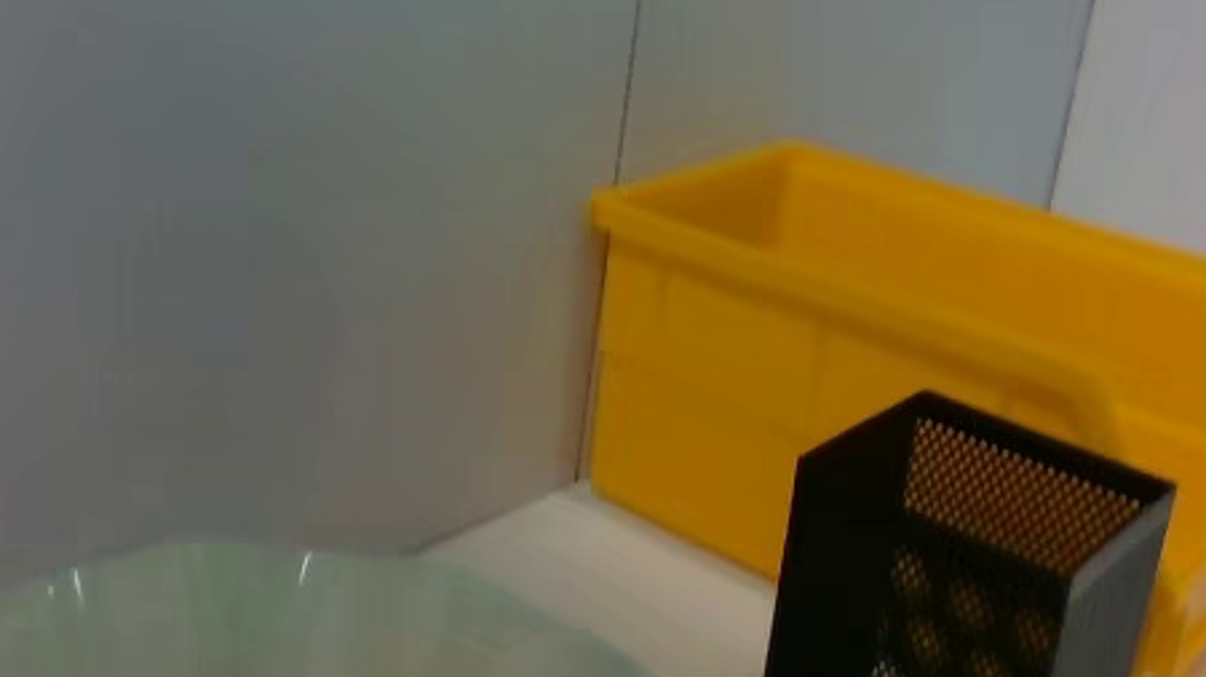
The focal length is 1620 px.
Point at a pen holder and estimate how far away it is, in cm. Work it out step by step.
Location: (955, 614)
Endpoints: (775, 584), (1142, 643)
Size in the image = sqrt((1142 - 775)^2 + (643 - 584)^2) = 372 px
Real size ≈ 9.6 cm
Depth = focal length * real size / size in the image = 1620 * 9.6 / 372 = 41.8 cm
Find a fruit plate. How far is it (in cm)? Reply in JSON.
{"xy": [100, 670], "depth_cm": 42.7}
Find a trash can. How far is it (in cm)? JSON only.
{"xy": [849, 317], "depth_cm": 52.2}
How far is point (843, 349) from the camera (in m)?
0.526
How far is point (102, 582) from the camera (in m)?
0.436
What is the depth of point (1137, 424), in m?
0.588
